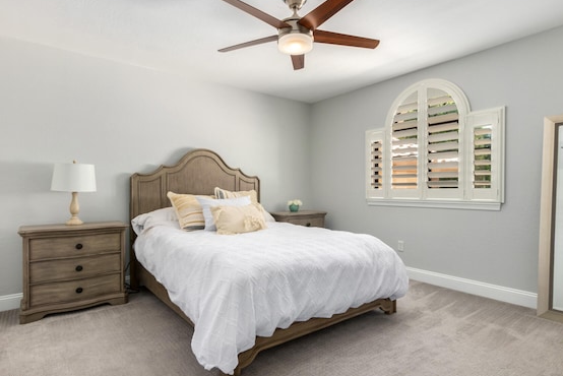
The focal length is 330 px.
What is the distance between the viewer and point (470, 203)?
3523mm

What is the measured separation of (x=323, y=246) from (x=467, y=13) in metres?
2.21

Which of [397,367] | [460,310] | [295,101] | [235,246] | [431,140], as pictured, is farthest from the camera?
[295,101]

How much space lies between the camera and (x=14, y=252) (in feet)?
10.6

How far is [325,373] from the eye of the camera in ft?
6.79

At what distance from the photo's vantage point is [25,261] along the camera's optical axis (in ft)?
9.35

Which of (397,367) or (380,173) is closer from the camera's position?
(397,367)

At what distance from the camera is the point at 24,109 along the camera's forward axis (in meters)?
3.26

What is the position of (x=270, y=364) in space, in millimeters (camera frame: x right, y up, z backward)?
(-69, -1152, -2187)

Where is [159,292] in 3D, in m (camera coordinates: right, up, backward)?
(-1.14, -0.97, -3.11)

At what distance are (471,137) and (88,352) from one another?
391 centimetres

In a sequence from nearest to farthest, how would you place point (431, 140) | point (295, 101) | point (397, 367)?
1. point (397, 367)
2. point (431, 140)
3. point (295, 101)

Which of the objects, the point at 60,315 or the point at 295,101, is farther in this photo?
the point at 295,101

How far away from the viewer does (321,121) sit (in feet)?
17.6

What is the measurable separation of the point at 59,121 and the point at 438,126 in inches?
161

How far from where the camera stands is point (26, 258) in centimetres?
285

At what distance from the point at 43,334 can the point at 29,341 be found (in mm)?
118

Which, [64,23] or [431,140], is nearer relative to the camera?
[64,23]

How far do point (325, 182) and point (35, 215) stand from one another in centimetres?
372

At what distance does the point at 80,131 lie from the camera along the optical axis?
3551 mm

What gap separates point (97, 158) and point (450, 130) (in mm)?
3894

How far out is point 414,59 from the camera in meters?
3.62

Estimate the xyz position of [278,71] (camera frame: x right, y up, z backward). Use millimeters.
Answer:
(-29, 1408, -4021)
